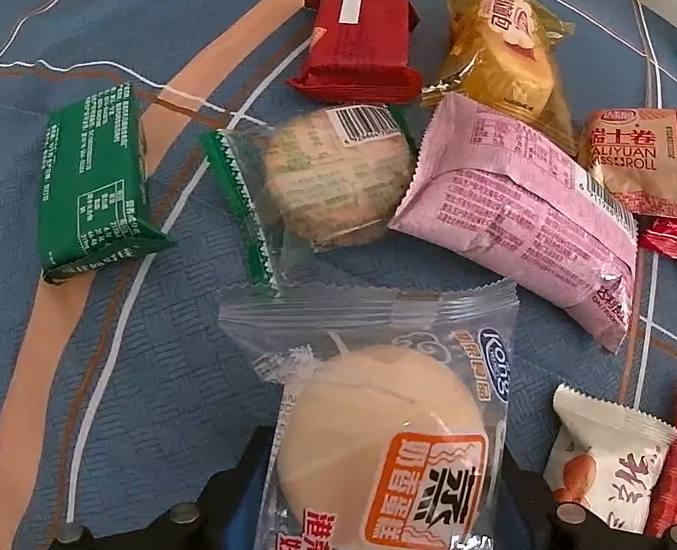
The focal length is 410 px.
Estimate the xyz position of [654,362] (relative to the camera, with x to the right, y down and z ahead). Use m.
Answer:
(0.137, 0.033, 0.134)

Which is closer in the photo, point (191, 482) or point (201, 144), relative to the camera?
point (191, 482)

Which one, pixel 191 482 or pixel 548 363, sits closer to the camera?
pixel 191 482

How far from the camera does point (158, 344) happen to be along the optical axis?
12.3 cm

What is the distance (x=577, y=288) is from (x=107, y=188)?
15.5 centimetres

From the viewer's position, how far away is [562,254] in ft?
0.357

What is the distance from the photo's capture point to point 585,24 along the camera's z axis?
208mm

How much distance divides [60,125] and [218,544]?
5.99 inches

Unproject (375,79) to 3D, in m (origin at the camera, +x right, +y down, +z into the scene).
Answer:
(0.013, -0.078, 0.146)

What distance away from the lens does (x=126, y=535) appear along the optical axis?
6.1 centimetres

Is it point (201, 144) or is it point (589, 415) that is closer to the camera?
point (589, 415)

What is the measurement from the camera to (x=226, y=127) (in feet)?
0.501

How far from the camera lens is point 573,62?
0.615 ft

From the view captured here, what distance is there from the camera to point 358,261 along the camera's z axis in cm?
13.6

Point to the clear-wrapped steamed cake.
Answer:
(382, 466)

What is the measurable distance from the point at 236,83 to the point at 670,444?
0.230m

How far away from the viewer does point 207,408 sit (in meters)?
0.117

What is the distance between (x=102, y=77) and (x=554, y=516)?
0.241 m
